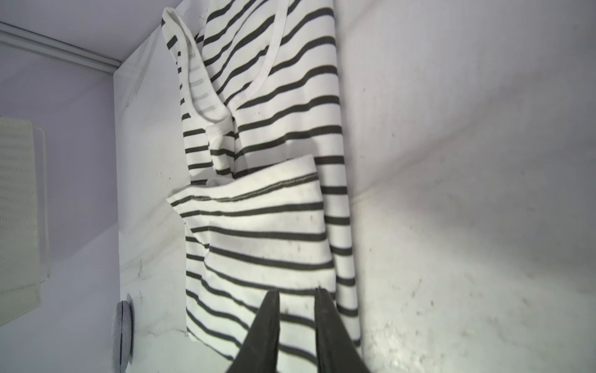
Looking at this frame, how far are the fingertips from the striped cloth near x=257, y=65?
18.1 cm.
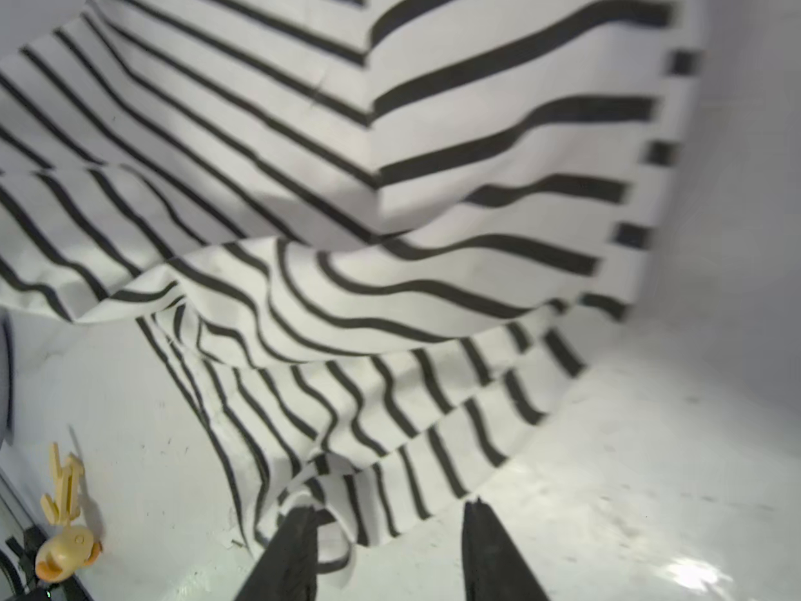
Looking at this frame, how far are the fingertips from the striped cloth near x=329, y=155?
13.2 cm.
